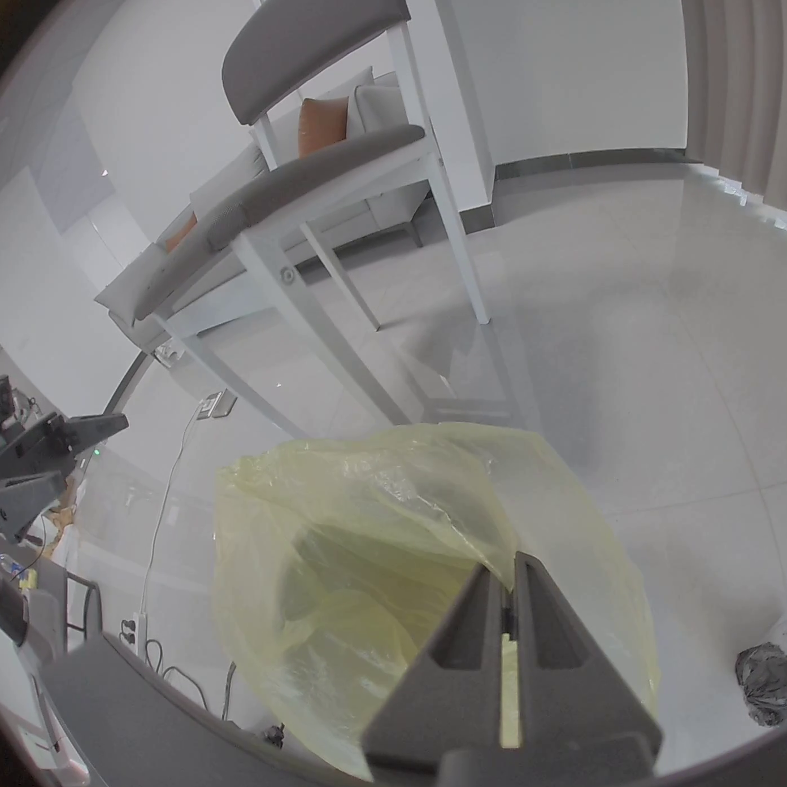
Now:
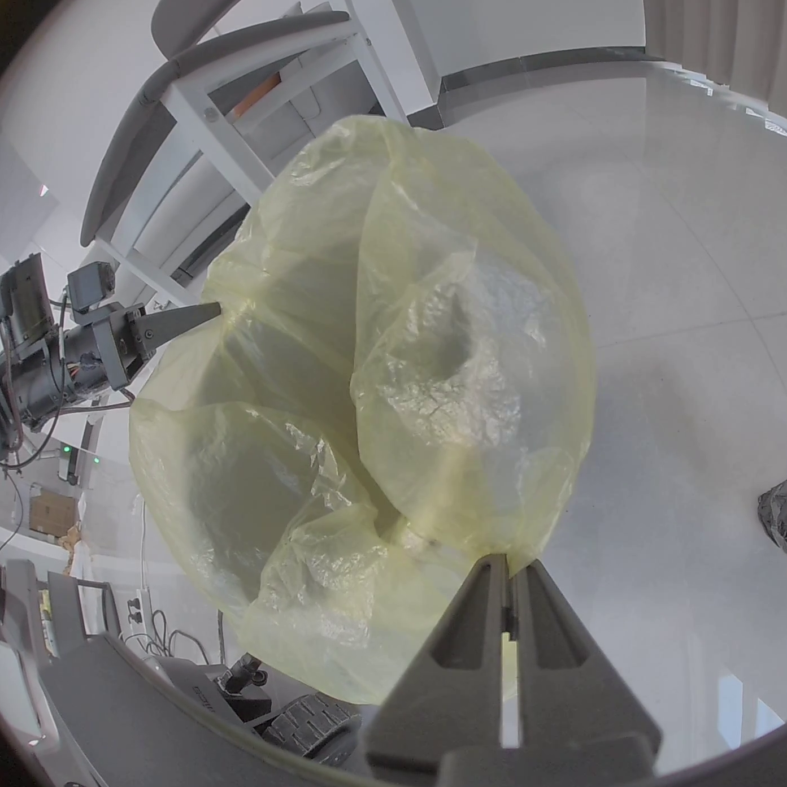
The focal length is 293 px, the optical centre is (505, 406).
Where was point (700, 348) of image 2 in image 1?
[710, 520]
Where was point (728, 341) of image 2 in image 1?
[736, 513]
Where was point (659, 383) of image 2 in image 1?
[669, 553]
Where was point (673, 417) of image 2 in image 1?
[676, 585]
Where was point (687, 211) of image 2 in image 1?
[717, 366]
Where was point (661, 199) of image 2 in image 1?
[693, 350]
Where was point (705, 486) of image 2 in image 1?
[695, 644]
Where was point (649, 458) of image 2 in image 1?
[651, 619]
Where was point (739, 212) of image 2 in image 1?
[765, 365]
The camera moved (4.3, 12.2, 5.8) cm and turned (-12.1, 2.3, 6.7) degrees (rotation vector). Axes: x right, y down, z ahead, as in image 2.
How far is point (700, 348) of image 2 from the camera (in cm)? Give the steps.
Match in image 1: (710, 520)
Lens distortion: too large to triangulate
Estimated depth ≈ 32.2 cm
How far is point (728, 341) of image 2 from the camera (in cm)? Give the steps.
Match in image 1: (736, 513)
Lens distortion: too large to triangulate
Estimated depth ≈ 31.5 cm
